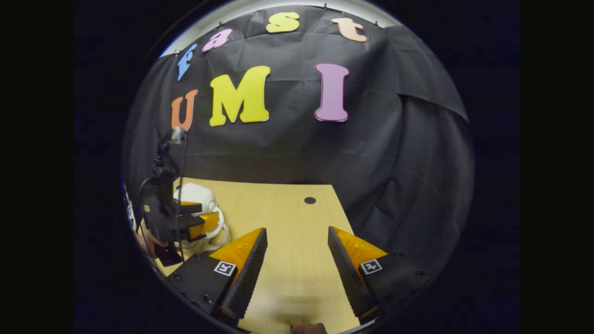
how far away is pixel (x=287, y=129) from the camera in this shot
Reply in plain English. -> The camera depth at pixel (x=287, y=129) is 672 millimetres.
farther from camera: pixel (x=372, y=98) or pixel (x=355, y=200)? Reply in plain English. -> Comparing pixel (x=355, y=200) and pixel (x=372, y=98), the more distant object is pixel (x=355, y=200).
Hey, which is nearer the camera, pixel (x=325, y=269) or pixel (x=384, y=156)? Reply in plain English. -> Weighing pixel (x=325, y=269) against pixel (x=384, y=156) for camera distance, the nearer is pixel (x=325, y=269).
